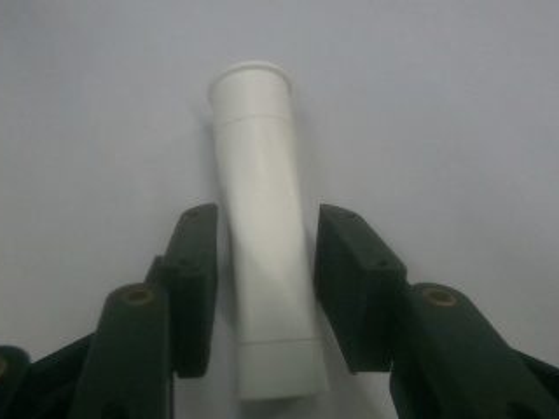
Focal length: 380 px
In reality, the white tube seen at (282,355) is 0.02 meters wide.
